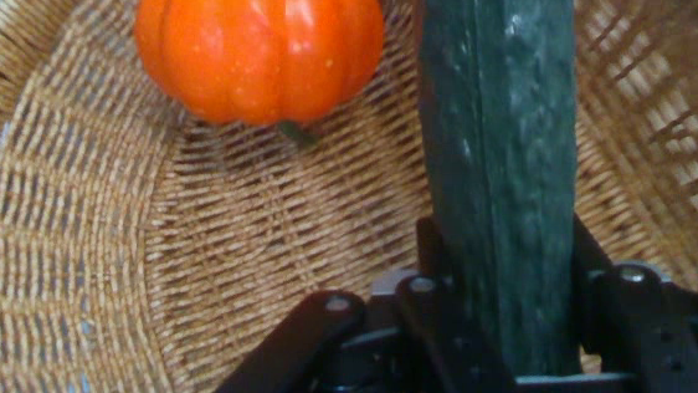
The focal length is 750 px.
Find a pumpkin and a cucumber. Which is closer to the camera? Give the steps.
Pumpkin: at (260, 30), depth ~ 22.8 cm
Cucumber: at (497, 85), depth ~ 14.5 cm
Comparison: 14.5 < 22.8
Answer: cucumber
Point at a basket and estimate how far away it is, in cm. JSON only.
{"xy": [77, 246], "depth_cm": 28.1}
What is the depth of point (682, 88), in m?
0.227
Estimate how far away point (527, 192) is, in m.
0.148
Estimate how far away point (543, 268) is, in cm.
15.1
